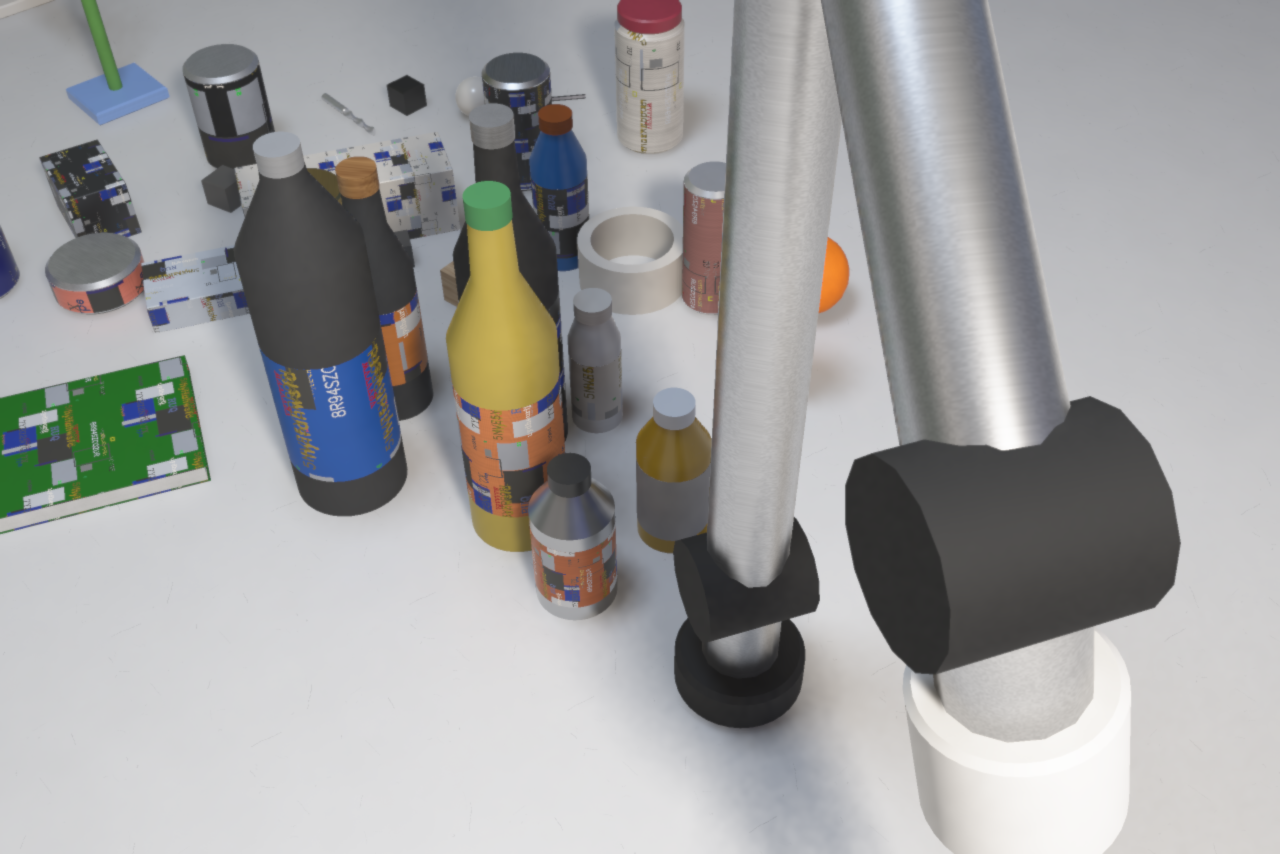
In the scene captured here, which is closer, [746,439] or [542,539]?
[746,439]

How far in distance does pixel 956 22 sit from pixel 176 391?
2.872 feet

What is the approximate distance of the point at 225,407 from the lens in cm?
115.2

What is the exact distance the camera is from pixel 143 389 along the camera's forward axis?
3.753 ft

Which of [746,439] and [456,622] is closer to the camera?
[746,439]

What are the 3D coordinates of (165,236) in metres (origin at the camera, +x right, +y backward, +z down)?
(-0.462, -1.324, -0.185)

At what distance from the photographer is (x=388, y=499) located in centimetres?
107.1

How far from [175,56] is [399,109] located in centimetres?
30.2

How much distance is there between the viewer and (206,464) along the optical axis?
1103mm

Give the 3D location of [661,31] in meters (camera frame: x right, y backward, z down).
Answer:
(0.021, -1.318, -0.383)

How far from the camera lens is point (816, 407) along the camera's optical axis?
1145 millimetres

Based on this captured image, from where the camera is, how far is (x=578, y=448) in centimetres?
111.4

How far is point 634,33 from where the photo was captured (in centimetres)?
132.4

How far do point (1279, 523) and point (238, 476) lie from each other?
0.82 metres

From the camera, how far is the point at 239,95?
1339mm

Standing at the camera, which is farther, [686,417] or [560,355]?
[560,355]

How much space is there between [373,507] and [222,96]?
20.14 inches

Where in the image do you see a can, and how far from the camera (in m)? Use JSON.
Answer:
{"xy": [96, 273], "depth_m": 1.227}
